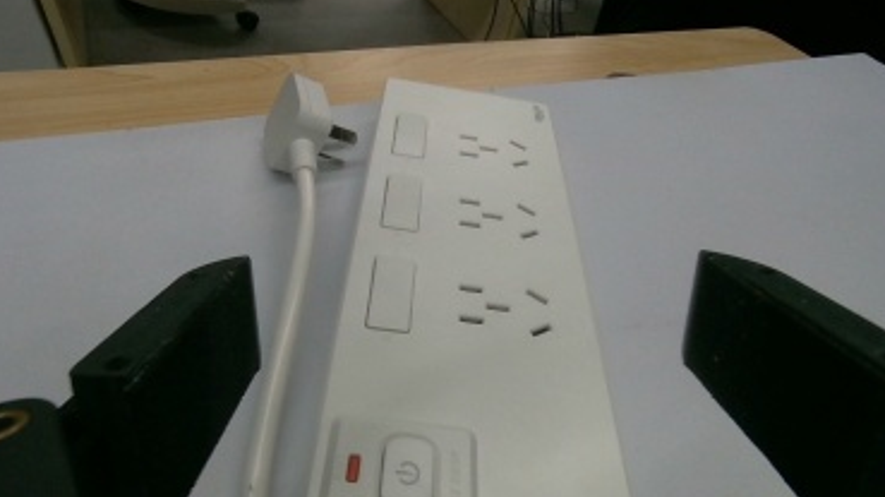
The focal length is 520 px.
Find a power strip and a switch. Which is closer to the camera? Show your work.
Power strip: pixel (473, 296), depth ≈ 17.5 cm
Switch: pixel (406, 486), depth ≈ 12.9 cm
Comparison: 12.9 < 17.5
Closer: switch
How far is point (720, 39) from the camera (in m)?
0.486
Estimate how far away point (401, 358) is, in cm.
15.5
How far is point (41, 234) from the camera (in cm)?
19.6
